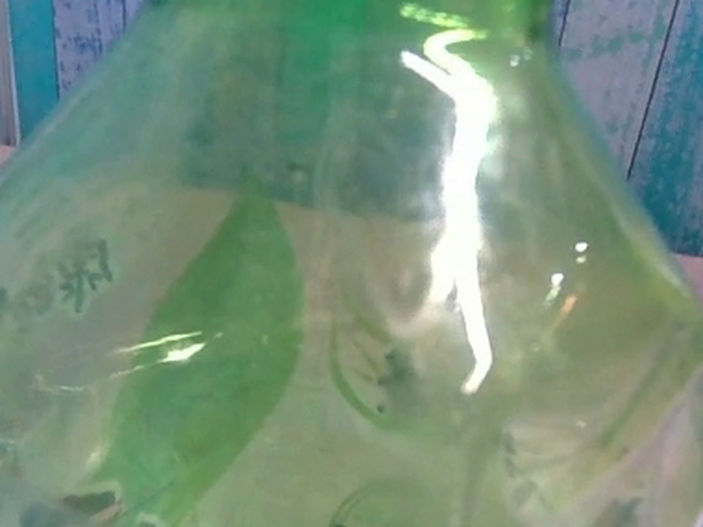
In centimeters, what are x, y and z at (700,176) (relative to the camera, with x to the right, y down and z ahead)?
(29.7, -7.4, 65.4)

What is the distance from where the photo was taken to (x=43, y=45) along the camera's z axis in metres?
0.73

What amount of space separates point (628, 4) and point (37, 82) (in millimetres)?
569

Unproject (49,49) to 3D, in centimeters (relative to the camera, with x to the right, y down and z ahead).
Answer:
(-31.3, -22.3, 73.1)

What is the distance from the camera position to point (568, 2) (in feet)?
2.03

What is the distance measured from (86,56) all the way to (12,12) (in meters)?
0.09

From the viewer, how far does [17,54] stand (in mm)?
739

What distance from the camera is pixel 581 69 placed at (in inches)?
25.08

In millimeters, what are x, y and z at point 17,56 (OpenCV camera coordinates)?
(-352, -219, 740)

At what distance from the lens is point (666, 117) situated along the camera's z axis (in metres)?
0.64

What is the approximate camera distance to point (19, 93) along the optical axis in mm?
754

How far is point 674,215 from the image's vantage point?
669 mm

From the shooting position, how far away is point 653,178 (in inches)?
26.02

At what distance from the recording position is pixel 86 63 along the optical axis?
2.393 ft
